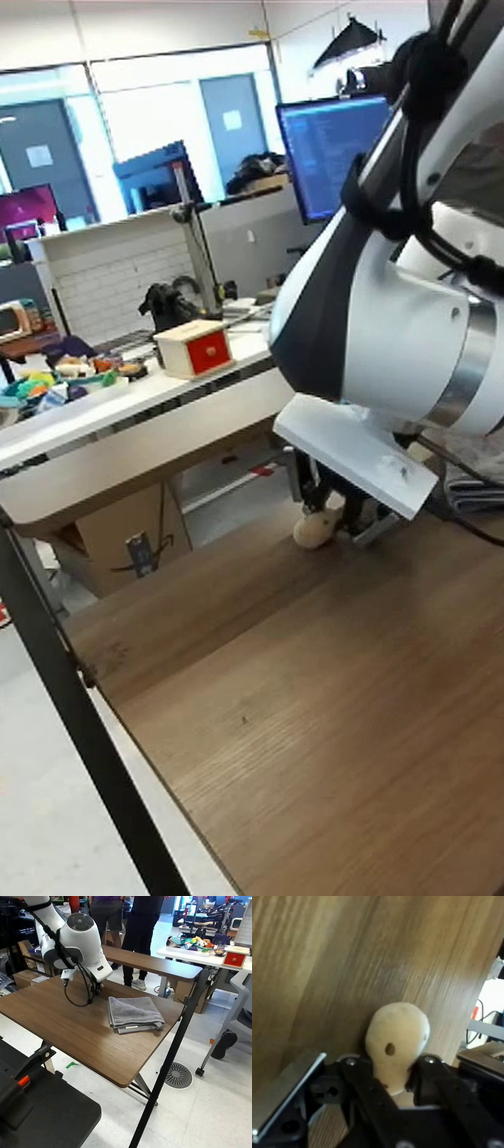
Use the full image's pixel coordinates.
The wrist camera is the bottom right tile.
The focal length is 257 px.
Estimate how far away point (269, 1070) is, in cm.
13.0
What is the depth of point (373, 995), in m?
0.157
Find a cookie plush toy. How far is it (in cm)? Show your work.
Location: (398, 1031)
Opposite edges: (366, 1033), (417, 1057)
Size in pixels = √((417 − 366)² + (1057 − 1033)²) = 56 px
Real size ≈ 3.2 cm
Depth = focal length × real size ÷ size in pixels = 257 × 3.2 ÷ 56 = 14.7 cm
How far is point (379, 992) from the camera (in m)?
0.159
